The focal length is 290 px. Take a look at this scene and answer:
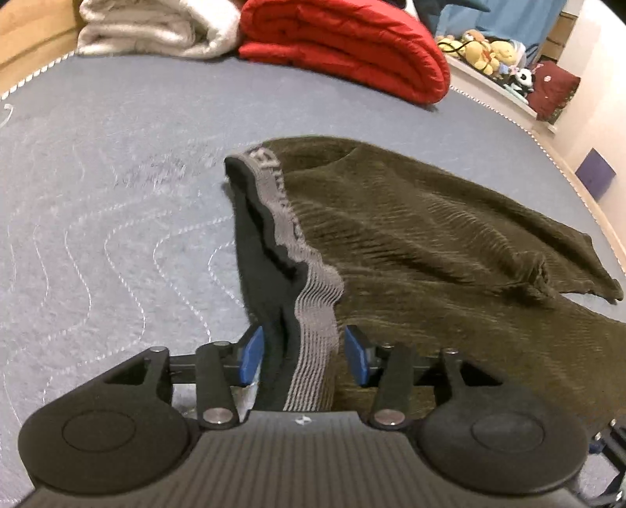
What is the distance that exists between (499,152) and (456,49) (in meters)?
0.96

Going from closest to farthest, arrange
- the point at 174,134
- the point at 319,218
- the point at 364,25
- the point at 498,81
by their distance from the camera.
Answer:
the point at 319,218 < the point at 174,134 < the point at 364,25 < the point at 498,81

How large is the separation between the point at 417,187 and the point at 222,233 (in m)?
0.26

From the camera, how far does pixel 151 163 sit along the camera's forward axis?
31.7 centimetres

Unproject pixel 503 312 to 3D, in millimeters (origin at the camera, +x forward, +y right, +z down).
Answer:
(271, 220, 54)

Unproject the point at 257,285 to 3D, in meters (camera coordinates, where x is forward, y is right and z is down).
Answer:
(0.229, -0.040, 0.017)

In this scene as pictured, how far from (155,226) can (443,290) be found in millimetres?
295

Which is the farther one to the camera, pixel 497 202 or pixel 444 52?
pixel 444 52

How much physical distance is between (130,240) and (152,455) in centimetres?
25.6

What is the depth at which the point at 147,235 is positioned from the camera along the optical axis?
25.7 centimetres

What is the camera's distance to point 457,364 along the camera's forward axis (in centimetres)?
8.5

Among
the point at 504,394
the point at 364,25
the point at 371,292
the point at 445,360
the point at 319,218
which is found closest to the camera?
the point at 504,394

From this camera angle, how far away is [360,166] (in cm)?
34.6

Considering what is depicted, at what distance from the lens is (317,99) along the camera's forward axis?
0.55 metres

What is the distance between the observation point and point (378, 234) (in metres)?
0.28

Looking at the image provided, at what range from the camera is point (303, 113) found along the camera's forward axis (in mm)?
485

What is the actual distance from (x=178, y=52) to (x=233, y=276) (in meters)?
0.71

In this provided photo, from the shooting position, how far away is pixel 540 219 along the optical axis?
1.176 ft

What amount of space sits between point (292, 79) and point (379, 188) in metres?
0.46

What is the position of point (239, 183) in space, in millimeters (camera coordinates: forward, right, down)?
(280, -68, -81)

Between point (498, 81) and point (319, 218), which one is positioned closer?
point (319, 218)

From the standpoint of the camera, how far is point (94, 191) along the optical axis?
0.27 m

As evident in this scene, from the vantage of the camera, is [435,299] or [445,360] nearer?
[445,360]
